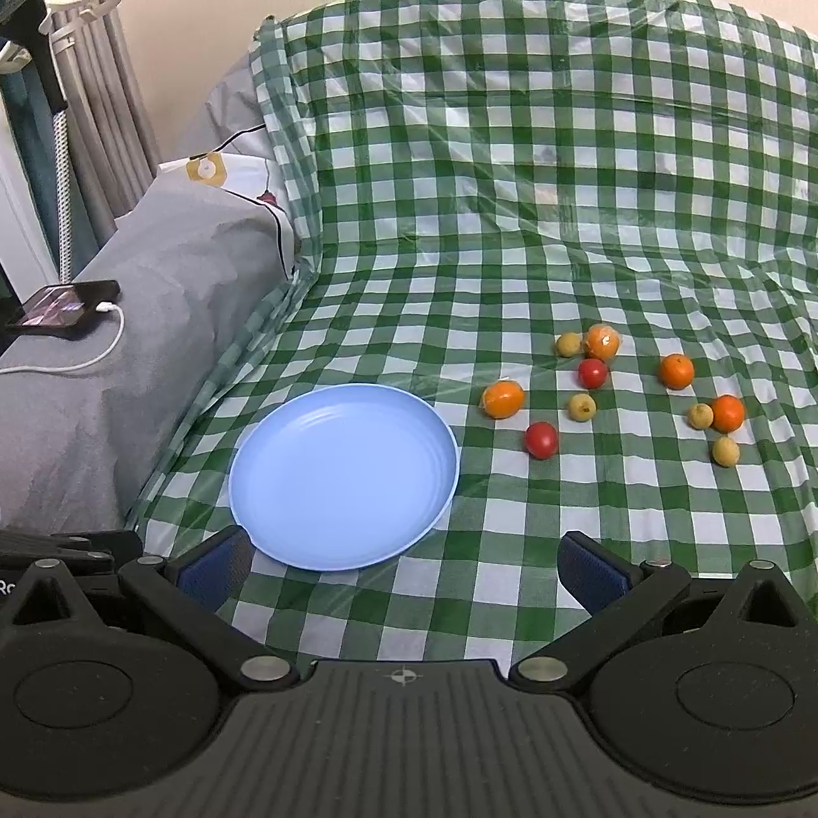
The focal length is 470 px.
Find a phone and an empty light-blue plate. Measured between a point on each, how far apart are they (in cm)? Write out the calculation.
Phone: pixel (65, 304), depth: about 36.7 cm
Empty light-blue plate: pixel (345, 476), depth: about 40.3 cm
Offset across the image: about 32.9 cm
Depth offset = 40.3 - 36.7 = 3.6 cm
Straight-line distance = sqrt(offset across the image^2 + depth offset^2) = sqrt(32.9^2 + 3.6^2) = 33.1 cm
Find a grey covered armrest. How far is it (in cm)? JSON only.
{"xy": [95, 391], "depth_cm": 34.3}
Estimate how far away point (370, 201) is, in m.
0.64
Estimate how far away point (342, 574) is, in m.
0.34
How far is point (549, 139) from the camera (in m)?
0.55
